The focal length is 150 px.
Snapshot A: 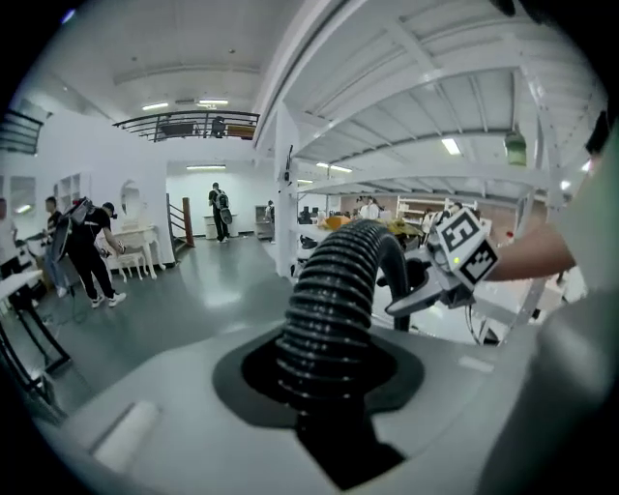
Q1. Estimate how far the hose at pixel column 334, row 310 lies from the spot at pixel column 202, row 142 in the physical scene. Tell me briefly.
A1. approx 4.86 m

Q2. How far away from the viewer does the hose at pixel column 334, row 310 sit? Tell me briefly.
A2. Maybe 0.07 m.

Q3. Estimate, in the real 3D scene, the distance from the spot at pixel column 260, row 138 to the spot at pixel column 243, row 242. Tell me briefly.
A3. It's about 2.71 m.

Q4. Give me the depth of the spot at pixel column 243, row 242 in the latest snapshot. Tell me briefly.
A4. 3.89 m, roughly.

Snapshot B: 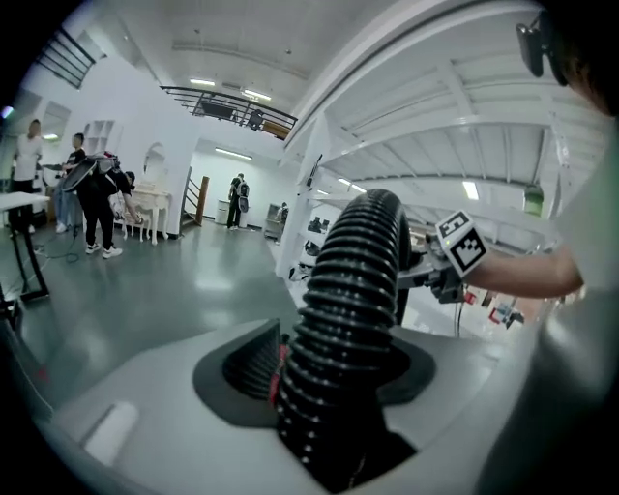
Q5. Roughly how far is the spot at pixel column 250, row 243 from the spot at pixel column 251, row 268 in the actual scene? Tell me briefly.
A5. That's roughly 1.41 m.

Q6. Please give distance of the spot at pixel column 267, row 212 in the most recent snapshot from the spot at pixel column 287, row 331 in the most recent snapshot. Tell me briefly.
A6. 4.71 m or so.

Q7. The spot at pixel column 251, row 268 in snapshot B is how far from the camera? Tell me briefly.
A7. 2.05 m, roughly.

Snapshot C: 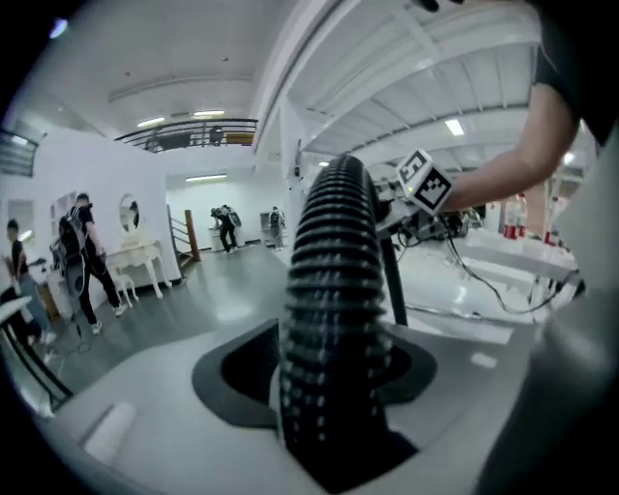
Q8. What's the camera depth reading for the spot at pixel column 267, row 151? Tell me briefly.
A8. Estimated at 3.07 m.

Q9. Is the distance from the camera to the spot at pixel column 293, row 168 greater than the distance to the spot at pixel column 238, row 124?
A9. no

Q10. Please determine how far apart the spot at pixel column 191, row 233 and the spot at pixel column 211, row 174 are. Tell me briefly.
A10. It comes to 2.11 m.

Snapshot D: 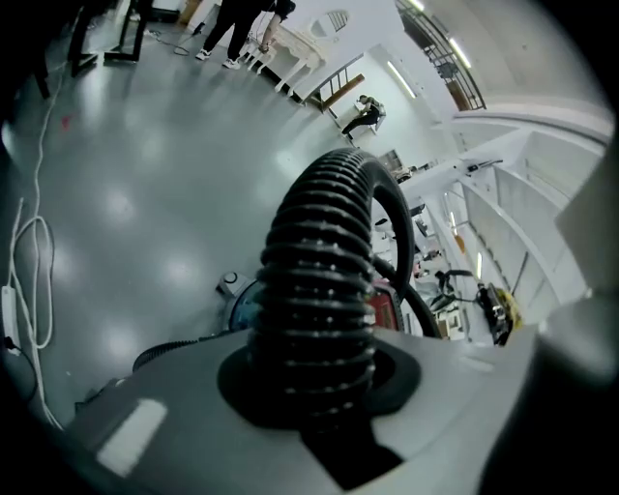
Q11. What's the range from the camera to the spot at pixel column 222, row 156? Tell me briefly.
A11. Roughly 0.58 m.

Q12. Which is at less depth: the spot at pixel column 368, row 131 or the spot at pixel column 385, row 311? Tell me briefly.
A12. The spot at pixel column 385, row 311 is closer to the camera.

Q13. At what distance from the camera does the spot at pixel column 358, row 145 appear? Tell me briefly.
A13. Somewhere near 3.80 m.

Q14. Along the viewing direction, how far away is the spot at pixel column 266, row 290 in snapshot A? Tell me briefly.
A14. Roughly 1.68 m from the viewpoint.

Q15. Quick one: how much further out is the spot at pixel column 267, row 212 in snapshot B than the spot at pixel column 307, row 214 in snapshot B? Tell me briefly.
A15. Close to 3.26 m.

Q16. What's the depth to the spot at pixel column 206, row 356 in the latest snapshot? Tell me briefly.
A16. About 0.06 m from the camera.

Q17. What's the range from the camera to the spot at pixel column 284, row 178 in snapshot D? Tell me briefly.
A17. 0.89 m.

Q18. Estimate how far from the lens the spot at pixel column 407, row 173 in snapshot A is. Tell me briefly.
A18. Close to 0.52 m.

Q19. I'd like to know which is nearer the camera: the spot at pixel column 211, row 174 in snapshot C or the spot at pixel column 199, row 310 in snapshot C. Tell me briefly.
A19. Looks like the spot at pixel column 199, row 310 in snapshot C.

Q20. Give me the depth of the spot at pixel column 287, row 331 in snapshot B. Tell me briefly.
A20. About 1.10 m from the camera.

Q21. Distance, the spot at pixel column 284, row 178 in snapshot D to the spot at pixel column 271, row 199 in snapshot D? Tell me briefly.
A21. 0.25 m or so.

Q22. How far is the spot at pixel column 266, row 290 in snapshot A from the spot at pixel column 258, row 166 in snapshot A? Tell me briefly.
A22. The distance is about 4.61 m.

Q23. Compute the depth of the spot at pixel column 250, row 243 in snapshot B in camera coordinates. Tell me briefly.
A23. The spot at pixel column 250, row 243 in snapshot B sits about 3.26 m away.

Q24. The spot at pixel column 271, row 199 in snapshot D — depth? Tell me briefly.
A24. It's about 0.74 m away.

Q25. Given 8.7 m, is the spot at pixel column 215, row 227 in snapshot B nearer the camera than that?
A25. yes

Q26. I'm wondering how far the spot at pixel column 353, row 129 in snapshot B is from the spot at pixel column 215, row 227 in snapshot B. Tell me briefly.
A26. Around 4.05 m, point to point.

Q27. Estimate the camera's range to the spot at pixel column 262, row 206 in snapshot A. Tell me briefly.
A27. Approximately 4.99 m.

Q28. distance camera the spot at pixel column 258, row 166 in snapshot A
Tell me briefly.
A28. Somewhere near 4.54 m.

